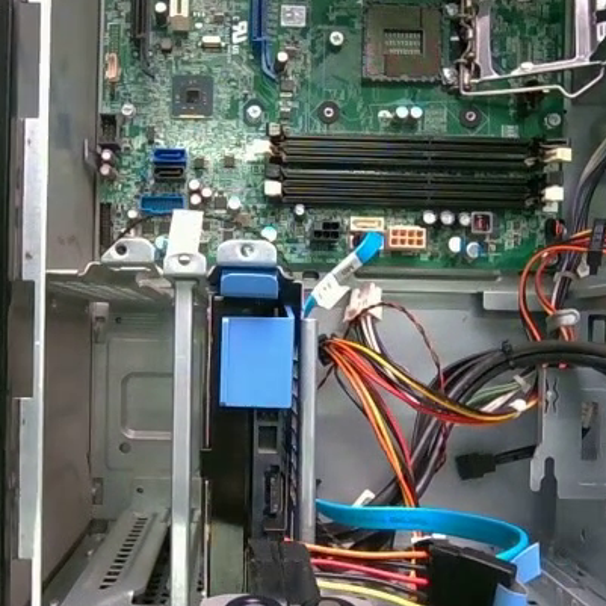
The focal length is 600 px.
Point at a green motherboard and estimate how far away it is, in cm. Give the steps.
Position in the image: (253, 114)
Endpoints: (102, 119), (562, 119)
Apparent size = 562 - 102 = 460 px
Actual size: about 23.9 cm
Depth = focal length * actual size / apparent size = 600 * 23.9 / 460 = 31.2 cm
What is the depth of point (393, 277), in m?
0.319
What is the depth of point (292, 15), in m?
0.310
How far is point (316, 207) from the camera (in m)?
0.309
